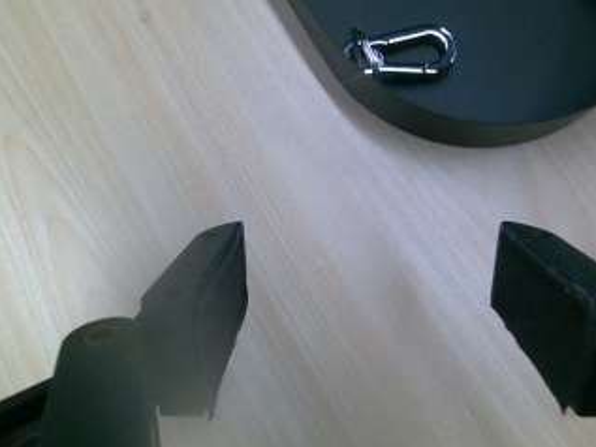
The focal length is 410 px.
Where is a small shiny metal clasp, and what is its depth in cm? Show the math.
Position in the image: (365, 49)
Opposite edges: (398, 32), (401, 79)
Size in pixels = sqrt((401 - 398)^2 + (79 - 32)^2) = 47 px
True size ≈ 2.1 cm
Depth = focal length * true size / size in pixels = 410 * 2.1 / 47 = 18.3 cm
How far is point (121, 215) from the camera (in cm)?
17.5
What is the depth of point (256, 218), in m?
0.173
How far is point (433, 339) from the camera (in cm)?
16.6
